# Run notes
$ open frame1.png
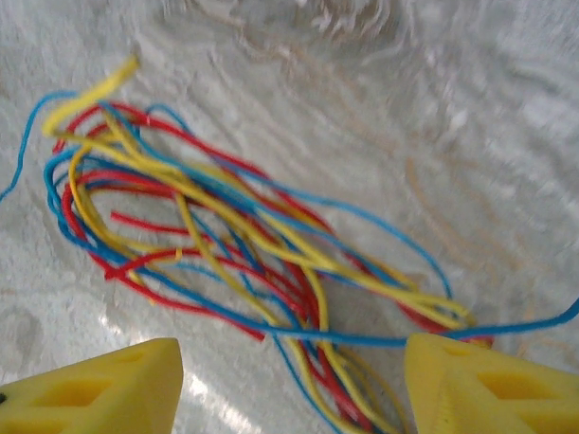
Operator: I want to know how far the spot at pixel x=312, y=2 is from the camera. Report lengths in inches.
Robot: 7.0
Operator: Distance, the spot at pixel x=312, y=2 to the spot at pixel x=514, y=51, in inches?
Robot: 3.7
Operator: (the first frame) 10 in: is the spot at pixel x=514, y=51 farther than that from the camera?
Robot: no
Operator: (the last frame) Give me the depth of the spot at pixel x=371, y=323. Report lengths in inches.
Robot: 5.9
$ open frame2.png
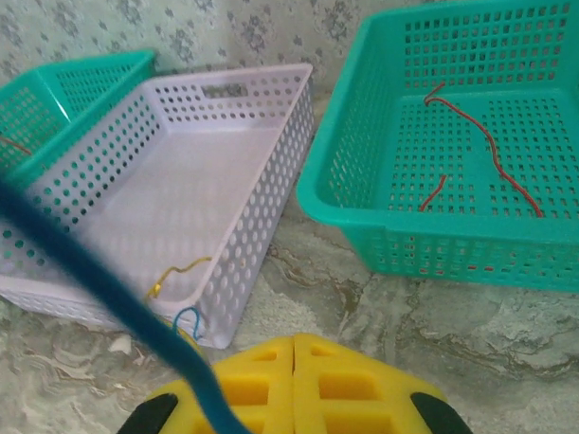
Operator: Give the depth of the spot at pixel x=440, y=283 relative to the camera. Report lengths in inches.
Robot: 11.5
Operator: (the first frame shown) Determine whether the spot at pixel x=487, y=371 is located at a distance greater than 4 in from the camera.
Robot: no
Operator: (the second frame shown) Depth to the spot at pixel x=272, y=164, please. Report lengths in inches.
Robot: 13.2
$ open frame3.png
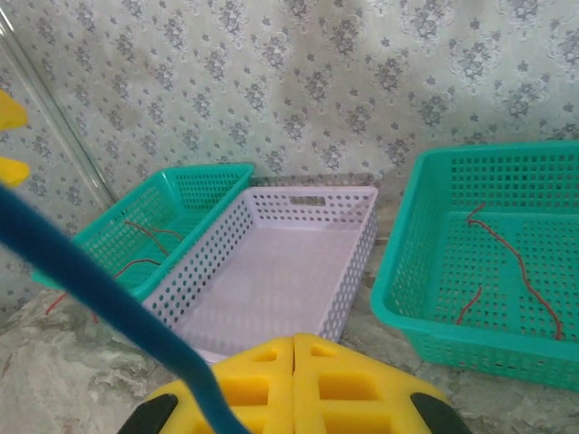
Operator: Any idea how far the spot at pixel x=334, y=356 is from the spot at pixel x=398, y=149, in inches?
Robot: 23.0
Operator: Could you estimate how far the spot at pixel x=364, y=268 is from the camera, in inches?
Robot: 21.4
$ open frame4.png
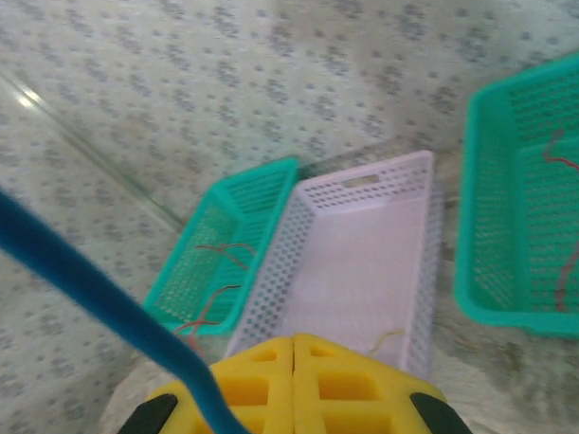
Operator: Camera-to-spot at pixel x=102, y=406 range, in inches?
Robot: 30.5
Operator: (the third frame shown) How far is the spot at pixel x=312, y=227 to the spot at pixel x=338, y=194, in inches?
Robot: 3.6
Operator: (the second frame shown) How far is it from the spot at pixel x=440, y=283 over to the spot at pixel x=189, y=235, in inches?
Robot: 9.8
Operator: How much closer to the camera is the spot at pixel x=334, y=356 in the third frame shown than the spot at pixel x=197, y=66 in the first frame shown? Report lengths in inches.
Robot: 4.1
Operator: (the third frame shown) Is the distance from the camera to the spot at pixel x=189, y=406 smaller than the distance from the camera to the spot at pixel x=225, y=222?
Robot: yes
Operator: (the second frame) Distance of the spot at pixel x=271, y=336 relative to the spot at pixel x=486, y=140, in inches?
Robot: 11.9
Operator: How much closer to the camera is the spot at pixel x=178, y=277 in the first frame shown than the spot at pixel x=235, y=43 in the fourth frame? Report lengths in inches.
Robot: 15.8
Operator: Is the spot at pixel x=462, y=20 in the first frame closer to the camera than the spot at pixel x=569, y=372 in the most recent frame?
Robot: yes
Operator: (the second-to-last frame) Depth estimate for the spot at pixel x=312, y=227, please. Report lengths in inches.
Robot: 26.0
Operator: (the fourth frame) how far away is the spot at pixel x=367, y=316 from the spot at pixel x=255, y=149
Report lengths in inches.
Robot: 15.4
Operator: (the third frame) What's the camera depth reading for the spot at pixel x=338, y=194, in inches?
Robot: 23.6
